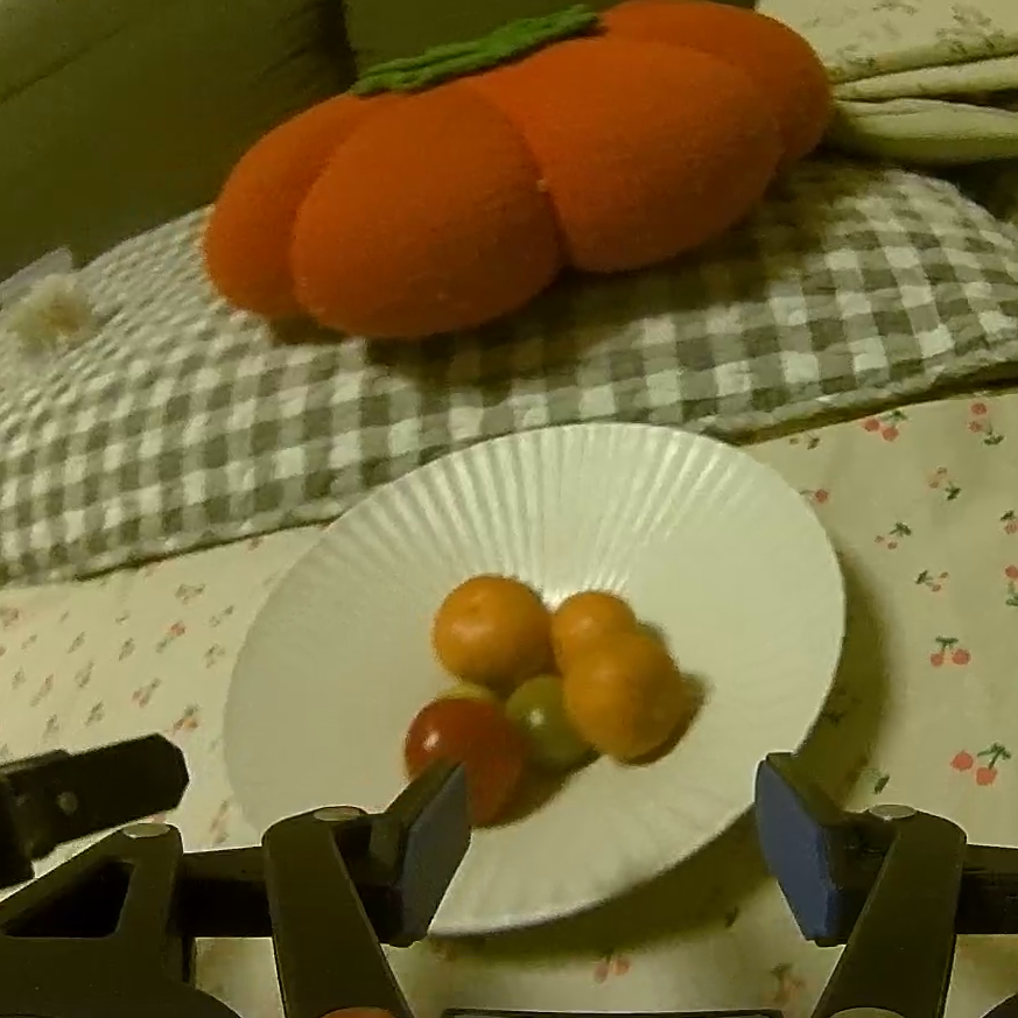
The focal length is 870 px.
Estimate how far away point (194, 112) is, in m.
0.776
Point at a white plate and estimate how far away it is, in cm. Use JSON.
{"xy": [720, 556], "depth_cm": 30.0}
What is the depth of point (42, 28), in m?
0.764
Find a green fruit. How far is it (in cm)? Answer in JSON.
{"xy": [539, 709], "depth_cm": 26.8}
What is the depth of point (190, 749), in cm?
32.6
